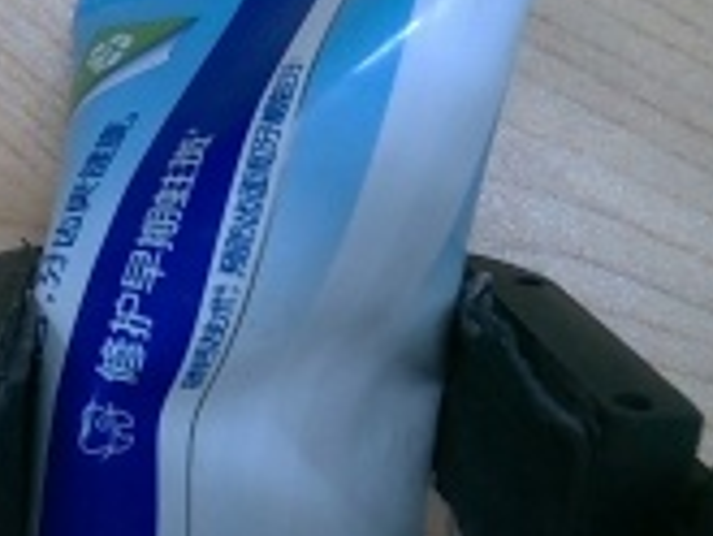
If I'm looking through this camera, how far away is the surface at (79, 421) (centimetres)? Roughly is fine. About 7cm.
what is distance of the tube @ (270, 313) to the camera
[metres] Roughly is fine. 0.08m.
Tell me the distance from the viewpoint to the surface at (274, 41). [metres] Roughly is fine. It's 0.08m away.
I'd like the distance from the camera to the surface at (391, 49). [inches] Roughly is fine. Roughly 3in from the viewpoint.
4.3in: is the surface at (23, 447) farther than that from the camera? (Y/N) N.
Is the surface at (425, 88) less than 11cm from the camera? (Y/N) Y.
